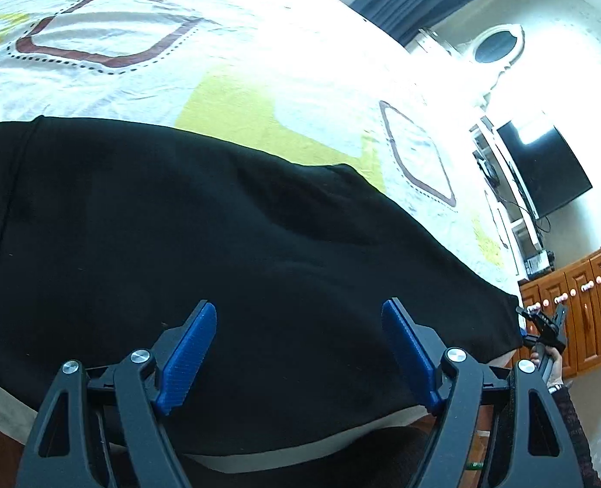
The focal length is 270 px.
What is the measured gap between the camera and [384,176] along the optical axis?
13.25 inches

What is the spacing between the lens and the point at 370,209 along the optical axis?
0.253m

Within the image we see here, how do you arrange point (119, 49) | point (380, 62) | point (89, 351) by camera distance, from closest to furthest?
point (89, 351), point (119, 49), point (380, 62)

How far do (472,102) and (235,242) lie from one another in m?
2.588

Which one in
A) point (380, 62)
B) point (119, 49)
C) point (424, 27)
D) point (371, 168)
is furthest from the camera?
point (424, 27)

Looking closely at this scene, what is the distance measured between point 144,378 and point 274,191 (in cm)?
15.2

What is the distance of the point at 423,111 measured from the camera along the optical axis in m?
0.651

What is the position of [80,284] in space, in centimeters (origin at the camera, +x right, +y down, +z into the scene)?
(-11.0, 2.2, 9.9)

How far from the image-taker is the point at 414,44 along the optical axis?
7.008 ft

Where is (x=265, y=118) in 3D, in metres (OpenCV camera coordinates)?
(-0.035, -0.126, 0.245)

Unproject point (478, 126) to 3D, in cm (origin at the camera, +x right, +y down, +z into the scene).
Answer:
(145.1, -93.3, 165.4)

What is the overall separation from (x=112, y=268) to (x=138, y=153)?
0.069m

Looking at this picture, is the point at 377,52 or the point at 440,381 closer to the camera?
the point at 440,381

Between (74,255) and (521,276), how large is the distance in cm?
177.6

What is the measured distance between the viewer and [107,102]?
0.492 feet

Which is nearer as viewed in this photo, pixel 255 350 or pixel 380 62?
pixel 255 350

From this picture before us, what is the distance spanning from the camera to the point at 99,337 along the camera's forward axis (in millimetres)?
100

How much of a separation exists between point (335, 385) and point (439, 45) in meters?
2.994

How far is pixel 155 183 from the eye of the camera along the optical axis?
5.24 inches

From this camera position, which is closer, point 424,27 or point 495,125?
point 495,125

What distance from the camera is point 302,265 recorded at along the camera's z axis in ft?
0.607

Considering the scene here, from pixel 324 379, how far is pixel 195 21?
44.4 centimetres

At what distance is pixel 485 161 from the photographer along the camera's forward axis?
1.604 metres
